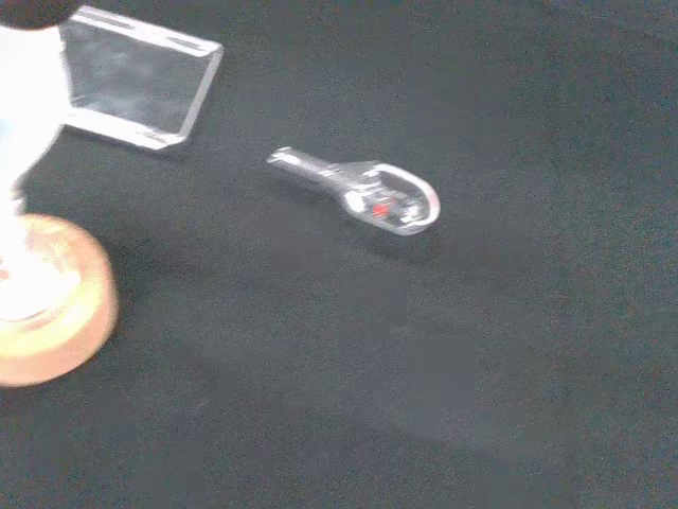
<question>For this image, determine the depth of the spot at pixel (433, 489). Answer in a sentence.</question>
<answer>From the lens, the spot at pixel (433, 489) is about 323mm away.</answer>
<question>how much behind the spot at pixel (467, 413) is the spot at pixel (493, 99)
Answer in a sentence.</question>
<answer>The spot at pixel (493, 99) is farther from the camera than the spot at pixel (467, 413) by 145mm.</answer>
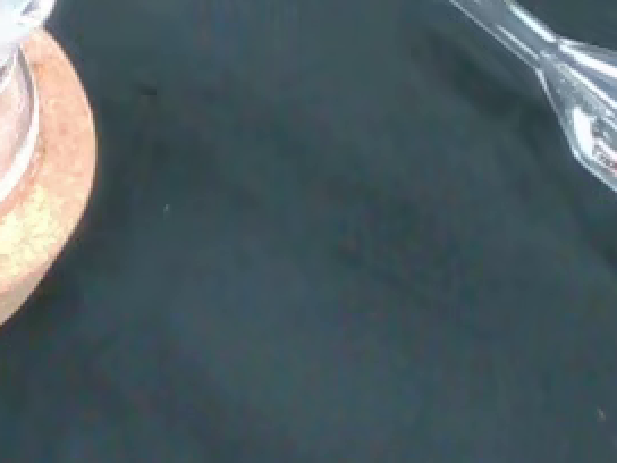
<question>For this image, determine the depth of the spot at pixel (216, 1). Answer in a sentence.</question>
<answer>From the lens, the spot at pixel (216, 1) is about 352mm away.</answer>
